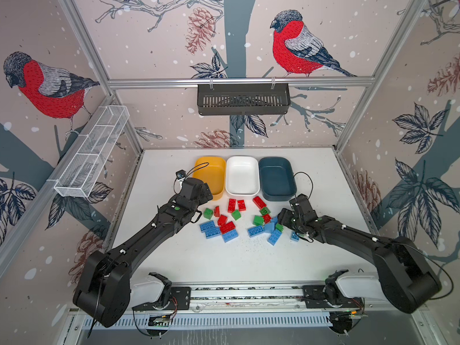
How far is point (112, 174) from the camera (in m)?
1.022
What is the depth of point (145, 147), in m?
1.262
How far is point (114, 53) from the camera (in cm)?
86.3
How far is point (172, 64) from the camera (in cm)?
90.9
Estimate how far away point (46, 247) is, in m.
0.638
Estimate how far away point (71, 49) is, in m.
0.788
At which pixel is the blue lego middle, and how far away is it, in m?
(253, 231), 0.892 m
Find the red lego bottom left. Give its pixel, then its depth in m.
(229, 226), 0.908 m
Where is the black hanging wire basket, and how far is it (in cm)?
(219, 99), 108.2 cm
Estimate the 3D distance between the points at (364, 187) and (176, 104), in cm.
103.0
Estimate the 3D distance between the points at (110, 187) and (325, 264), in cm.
100.1
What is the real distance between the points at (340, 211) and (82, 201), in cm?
110.2
